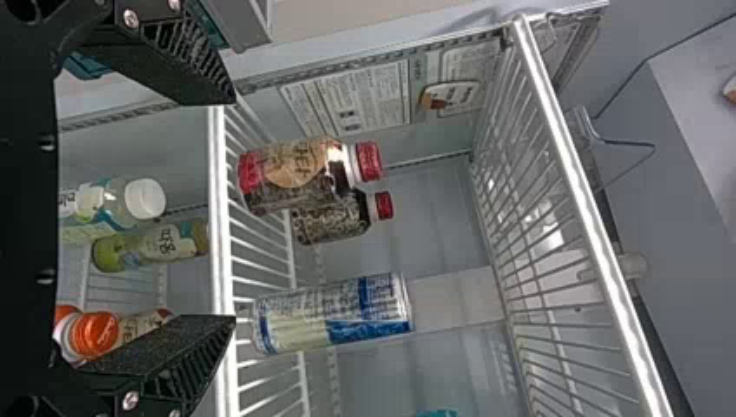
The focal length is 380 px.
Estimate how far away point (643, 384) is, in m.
0.235
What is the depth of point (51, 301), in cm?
7.7
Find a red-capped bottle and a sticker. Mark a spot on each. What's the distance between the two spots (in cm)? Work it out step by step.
Red-capped bottle: at (299, 174), depth ≈ 32.9 cm
Sticker: at (348, 103), depth ≈ 44.9 cm
Gap across the image ≈ 10.1 cm
Depth gap = 44.9 - 32.9 = 12.0 cm
Total distance = √(gap across the image² + depth gap²) = √(10.1² + 12.0²) = 15.7 cm
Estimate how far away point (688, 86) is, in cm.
43.1
